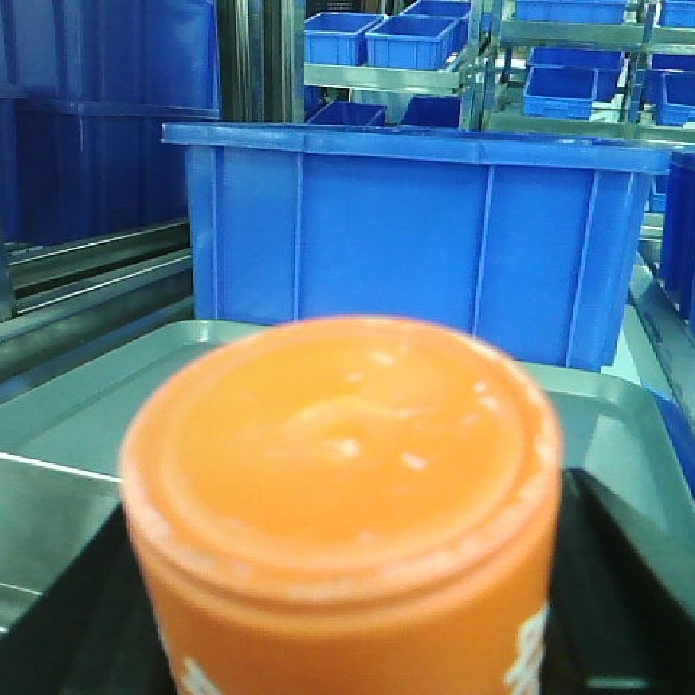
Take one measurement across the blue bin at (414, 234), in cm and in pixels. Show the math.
True size ≈ 32.5 cm
Opposite edges: (190, 209), (633, 260)
Size in the image = sqrt((633 - 190)^2 + (260 - 209)^2) = 446 px
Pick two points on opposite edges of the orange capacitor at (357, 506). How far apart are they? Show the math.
True size ≈ 4.6 cm
Opposite edges: (125, 506), (559, 506)
Size in the image = 559 - 125 = 434 px
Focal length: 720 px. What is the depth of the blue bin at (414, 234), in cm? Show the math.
Distance from the camera = focal length * true size / size in the image = 720 * 32.5 / 446 = 52.5 cm
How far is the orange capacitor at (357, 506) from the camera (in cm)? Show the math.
Distance from the camera = focal length * true size / size in the image = 720 * 4.6 / 434 = 7.6 cm
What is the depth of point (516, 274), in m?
0.504
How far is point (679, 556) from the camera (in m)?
0.083
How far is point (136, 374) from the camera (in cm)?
49.1
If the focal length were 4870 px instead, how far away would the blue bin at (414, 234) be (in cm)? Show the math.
Distance from the camera = focal length * true size / size in the image = 4870 * 32.5 / 446 = 354.9 cm
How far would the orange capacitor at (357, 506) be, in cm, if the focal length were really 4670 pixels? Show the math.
Distance from the camera = focal length * true size / size in the image = 4670 * 4.6 / 434 = 49.5 cm
